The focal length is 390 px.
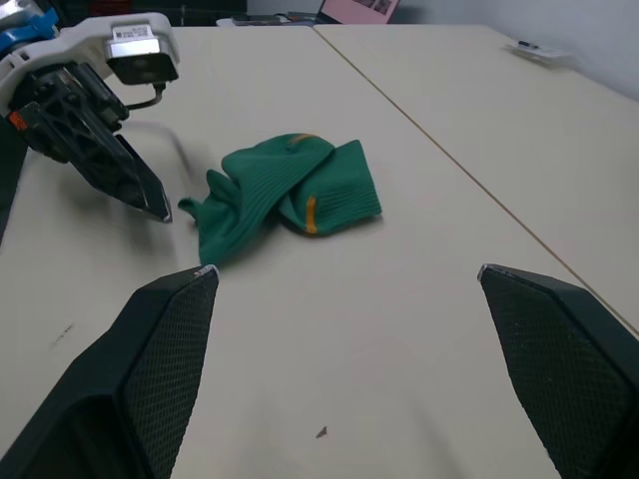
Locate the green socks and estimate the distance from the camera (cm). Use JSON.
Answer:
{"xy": [285, 190], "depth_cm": 28.7}

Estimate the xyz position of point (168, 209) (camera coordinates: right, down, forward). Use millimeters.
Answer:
(-101, -19, 261)

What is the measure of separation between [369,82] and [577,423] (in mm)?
527

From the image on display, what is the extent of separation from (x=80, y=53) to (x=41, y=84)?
3.4 centimetres

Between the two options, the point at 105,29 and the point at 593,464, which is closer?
the point at 593,464

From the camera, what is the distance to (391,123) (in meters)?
0.44

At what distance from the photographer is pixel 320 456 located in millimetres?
179

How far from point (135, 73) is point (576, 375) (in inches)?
11.48

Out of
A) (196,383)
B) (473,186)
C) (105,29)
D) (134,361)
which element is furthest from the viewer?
(473,186)

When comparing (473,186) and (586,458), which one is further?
(473,186)

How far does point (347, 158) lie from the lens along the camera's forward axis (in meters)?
0.34

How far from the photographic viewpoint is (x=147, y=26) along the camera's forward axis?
0.26 meters

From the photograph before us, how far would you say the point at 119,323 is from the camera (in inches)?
2.64

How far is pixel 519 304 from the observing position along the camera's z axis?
0.09 m

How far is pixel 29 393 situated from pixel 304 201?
0.20m

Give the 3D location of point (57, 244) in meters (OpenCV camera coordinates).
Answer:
(-0.180, 0.005, 0.267)

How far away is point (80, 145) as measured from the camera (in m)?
0.23

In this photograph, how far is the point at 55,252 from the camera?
0.26 m
